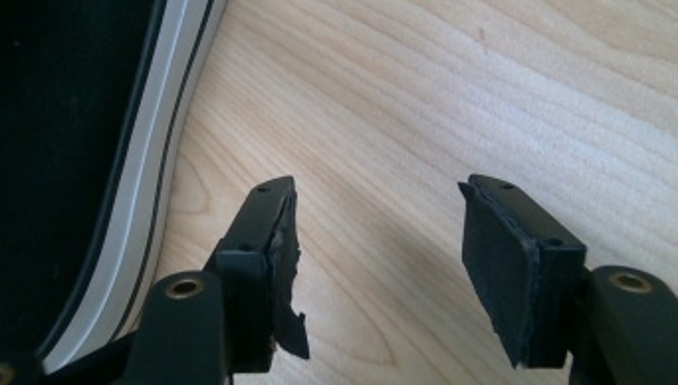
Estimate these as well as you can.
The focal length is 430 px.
(1) Can you tell if point 6,18 is more than 0.08 m away from the camera?
a) Yes
b) No
Solution: a)
(2) I need the actual distance from point 6,18 to point 322,173, not the on-screen one.
a) 0.169 m
b) 0.317 m
c) 0.091 m
d) 0.049 m
Solution: c)
(3) What's the depth of point 322,173 in this frame?
a) 0.143 m
b) 0.092 m
c) 0.340 m
d) 0.220 m
Solution: a)
(4) What's the distance to point 145,22 from the camera position?
a) 0.197 m
b) 0.123 m
c) 0.077 m
d) 0.048 m
Solution: b)
(5) Is point 219,100 more remote from the camera than point 92,114?
a) Yes
b) No
Solution: a)
